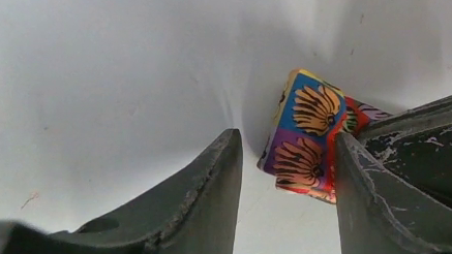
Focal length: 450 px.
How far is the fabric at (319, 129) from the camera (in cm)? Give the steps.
Physical size ≈ 4.0 cm
Edge pixels: (287, 190), (341, 91)
Size in the image = √((341 - 287)² + (190 - 91)²) = 113 px
Depth = focal length × physical size / size in the image = 450 × 4.0 / 113 = 15.9 cm
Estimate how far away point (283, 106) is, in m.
0.15
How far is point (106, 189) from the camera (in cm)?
13.5
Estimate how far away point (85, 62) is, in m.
0.13
